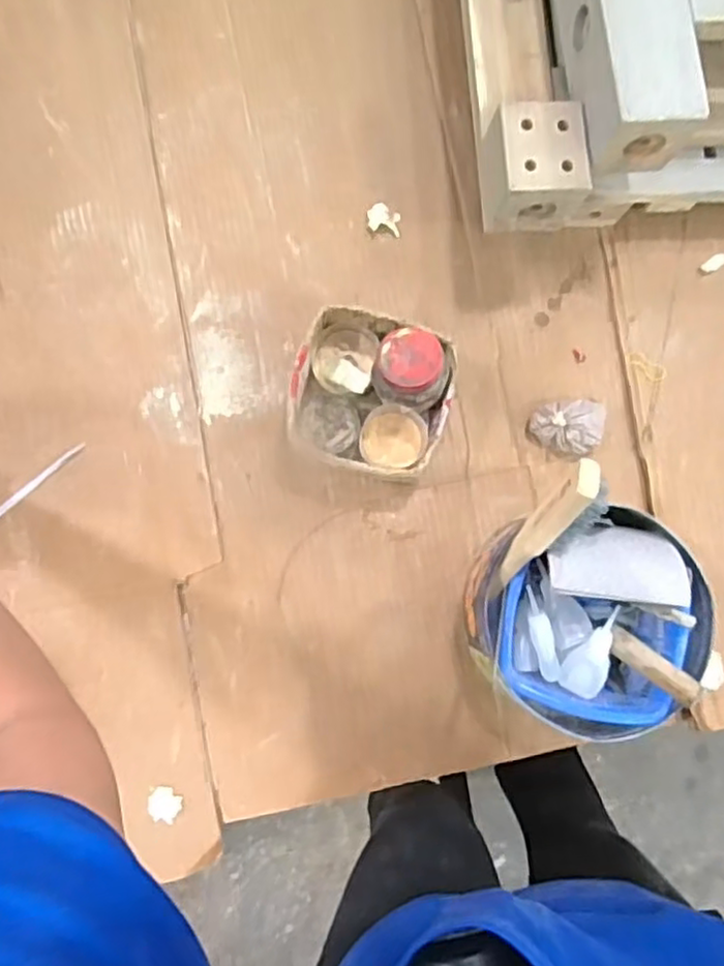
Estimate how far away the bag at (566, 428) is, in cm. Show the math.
Edge pixels: (526, 427), (605, 427)
Real size ≈ 7.3 cm
Size in pixels = 605 - 526 = 79 px
Focal length ≈ 680 px
Depth = focal length * real size / size in pixels = 680 * 7.3 / 79 = 62.8 cm
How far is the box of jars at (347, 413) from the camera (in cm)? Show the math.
Edge pixels: (291, 371), (449, 413)
Real size ≈ 14.3 cm
Size in pixels = sqrt((449 - 291)^2 + (413 - 371)^2) = 163 px
Depth = focal length * real size / size in pixels = 680 * 14.3 / 163 = 59.7 cm
